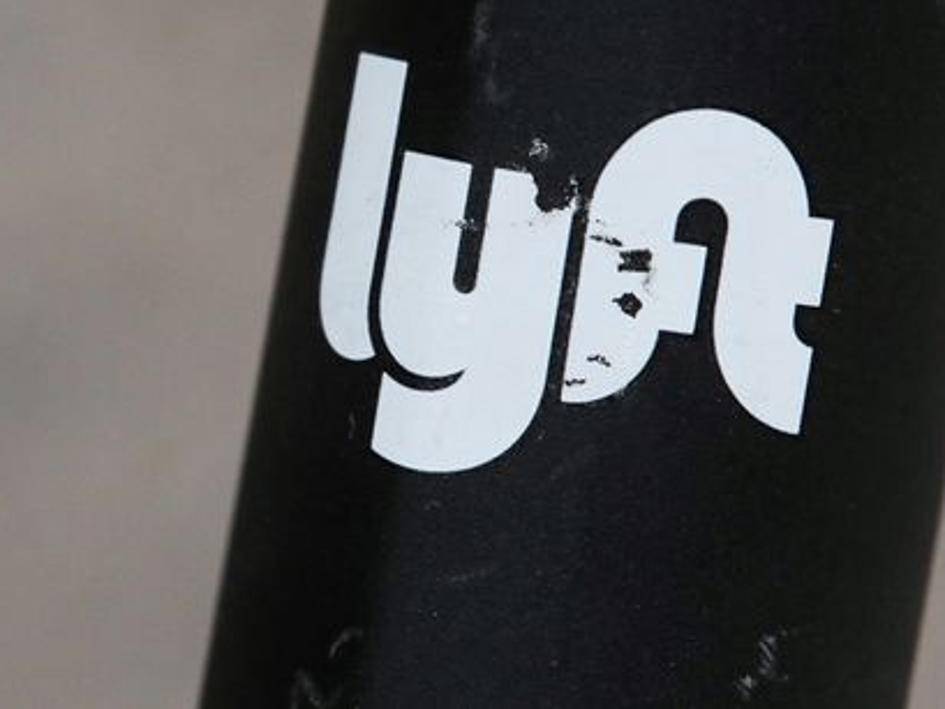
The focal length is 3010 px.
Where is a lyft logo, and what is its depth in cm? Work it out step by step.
Location: (530, 266)
Endpoints: (322, 294), (826, 257)
Size in pixels = sqrt((826 - 322)^2 + (294 - 257)^2) = 505 px
True size ≈ 4.1 cm
Distance = focal length * true size / size in pixels = 3010 * 4.1 / 505 = 24.4 cm
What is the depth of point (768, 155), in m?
0.238
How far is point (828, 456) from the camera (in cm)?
24.1
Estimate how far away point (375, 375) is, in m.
0.248
